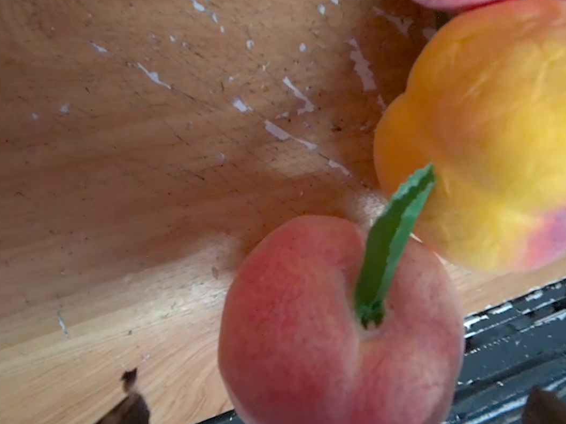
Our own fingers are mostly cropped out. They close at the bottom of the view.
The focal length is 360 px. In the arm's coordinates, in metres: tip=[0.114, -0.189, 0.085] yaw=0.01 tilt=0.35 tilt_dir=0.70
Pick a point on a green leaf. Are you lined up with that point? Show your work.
Green leaf: pixel (394, 226)
Spot straight below the gripper: (323, 411)
Gap right in the image ≈ 0.025 m
Gap up in the image ≈ 0.042 m
Image right, in the arm's axes = (cos(yaw), sin(yaw)) = (cos(0.01), sin(0.01)) = (1.000, 0.010)
Image up, in the arm's axes = (-sin(yaw), cos(yaw)) = (-0.010, 1.000)
Move = gap right × image right + gap up × image up = 0.025 × (1.000, 0.010) + 0.042 × (-0.010, 1.000) = (0.025, 0.042) m
Target = tip + move = (0.114, -0.189) + (0.025, 0.042) = (0.139, -0.147) m
Length of the move = √(0.025² + 0.042²) = 0.049 m
Lined up (within 0.02 m)? 0.049 ≥ 0.02, so no
